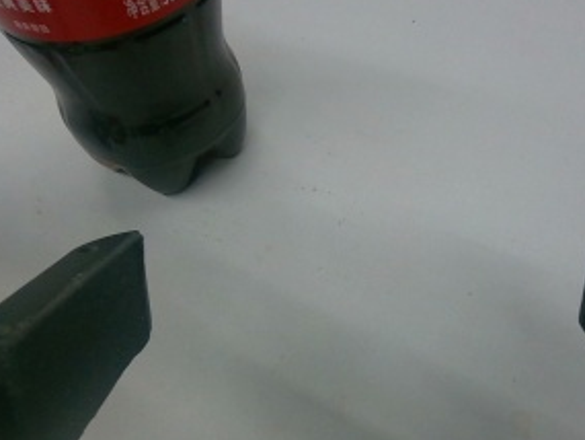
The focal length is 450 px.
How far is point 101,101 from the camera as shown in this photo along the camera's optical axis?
0.124 m

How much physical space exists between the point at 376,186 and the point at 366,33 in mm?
101

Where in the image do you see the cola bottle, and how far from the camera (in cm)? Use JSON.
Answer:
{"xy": [134, 85], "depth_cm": 12.1}

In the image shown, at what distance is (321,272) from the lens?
0.144 metres

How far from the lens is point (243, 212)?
161mm

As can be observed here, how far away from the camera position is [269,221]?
0.519 feet

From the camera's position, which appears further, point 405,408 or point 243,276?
point 243,276

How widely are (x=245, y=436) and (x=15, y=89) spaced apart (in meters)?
0.197

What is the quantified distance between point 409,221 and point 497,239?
0.097ft

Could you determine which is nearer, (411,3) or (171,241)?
(171,241)

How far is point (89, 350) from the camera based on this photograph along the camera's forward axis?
7.3 centimetres

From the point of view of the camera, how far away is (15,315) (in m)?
0.065

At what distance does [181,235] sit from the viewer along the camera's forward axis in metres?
0.158

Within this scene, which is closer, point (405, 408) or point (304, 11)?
point (405, 408)

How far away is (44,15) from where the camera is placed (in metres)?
0.101

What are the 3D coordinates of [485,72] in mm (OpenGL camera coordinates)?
(88, 67, -196)

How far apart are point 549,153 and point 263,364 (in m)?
0.131

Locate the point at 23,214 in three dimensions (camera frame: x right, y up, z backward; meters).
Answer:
(-0.099, 0.002, -0.171)
